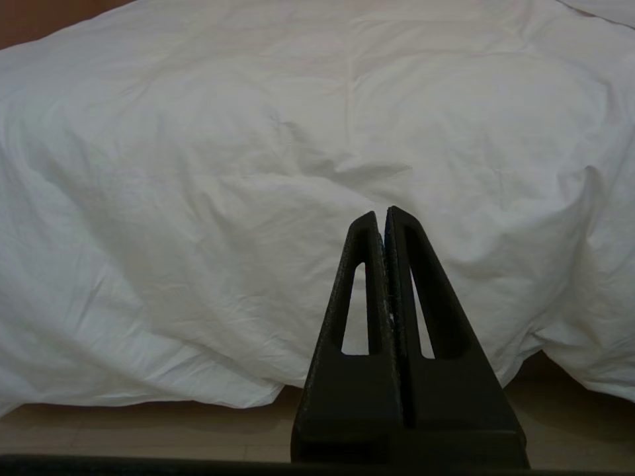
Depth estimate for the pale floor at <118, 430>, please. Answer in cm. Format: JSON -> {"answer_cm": 85.6}
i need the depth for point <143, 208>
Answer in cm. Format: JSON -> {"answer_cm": 54.6}
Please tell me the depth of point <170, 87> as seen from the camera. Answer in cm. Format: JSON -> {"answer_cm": 58.5}
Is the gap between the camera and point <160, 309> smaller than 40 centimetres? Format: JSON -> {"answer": false}
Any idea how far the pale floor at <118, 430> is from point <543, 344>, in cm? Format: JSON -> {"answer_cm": 78.8}
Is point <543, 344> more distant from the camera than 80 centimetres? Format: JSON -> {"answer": false}
